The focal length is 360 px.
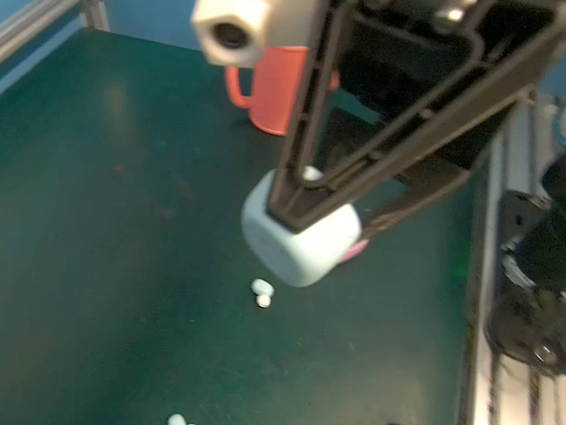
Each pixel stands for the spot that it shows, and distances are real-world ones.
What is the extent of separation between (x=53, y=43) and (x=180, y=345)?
0.555 metres

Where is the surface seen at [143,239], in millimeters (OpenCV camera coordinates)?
(-160, 30, 386)

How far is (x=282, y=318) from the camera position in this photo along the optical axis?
363 mm

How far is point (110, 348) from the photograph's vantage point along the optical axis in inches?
12.12

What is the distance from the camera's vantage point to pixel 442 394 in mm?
353

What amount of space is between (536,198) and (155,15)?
2.028 feet

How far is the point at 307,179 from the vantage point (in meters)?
0.141

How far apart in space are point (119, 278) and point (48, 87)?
377mm

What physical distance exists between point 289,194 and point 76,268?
0.314m

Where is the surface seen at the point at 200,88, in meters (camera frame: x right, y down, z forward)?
(-0.135, -0.184, 0.571)

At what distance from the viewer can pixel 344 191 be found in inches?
5.45

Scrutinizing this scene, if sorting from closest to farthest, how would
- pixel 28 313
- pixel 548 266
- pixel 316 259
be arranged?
1. pixel 316 259
2. pixel 28 313
3. pixel 548 266

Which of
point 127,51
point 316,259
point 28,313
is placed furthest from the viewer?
point 127,51

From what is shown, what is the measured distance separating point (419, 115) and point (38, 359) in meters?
0.349

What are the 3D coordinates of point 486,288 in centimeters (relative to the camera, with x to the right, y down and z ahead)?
(19.4, 7.4, 42.2)

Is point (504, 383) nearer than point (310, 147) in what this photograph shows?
No

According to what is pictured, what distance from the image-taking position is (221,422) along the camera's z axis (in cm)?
29.4

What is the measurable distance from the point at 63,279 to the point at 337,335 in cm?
28.8

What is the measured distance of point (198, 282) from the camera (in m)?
0.368

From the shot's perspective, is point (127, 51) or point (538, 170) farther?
point (127, 51)

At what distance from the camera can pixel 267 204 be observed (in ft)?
0.461

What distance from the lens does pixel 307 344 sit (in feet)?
1.157
